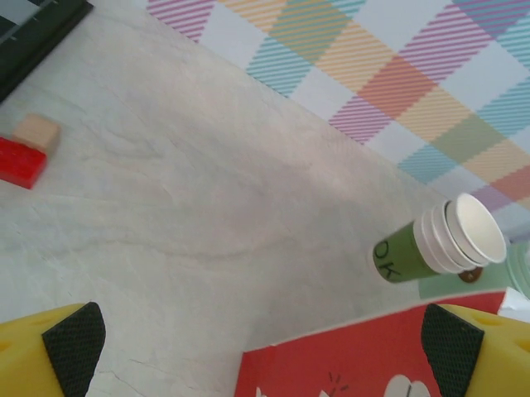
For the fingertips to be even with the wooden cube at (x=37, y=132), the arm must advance 9 in.
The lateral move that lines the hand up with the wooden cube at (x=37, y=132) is 8 in to the left.
